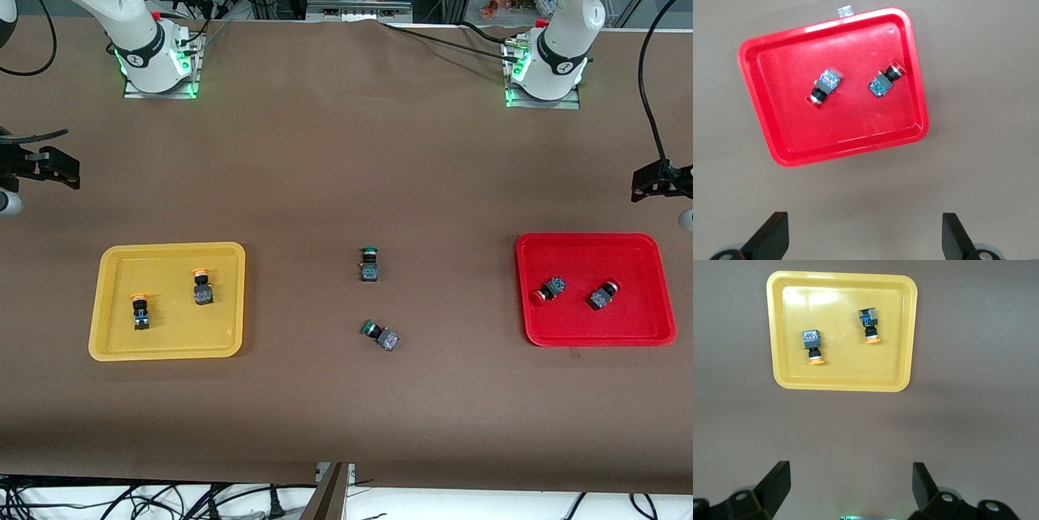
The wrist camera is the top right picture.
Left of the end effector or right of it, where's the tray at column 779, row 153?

left

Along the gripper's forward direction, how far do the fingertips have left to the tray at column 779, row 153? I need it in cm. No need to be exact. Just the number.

38

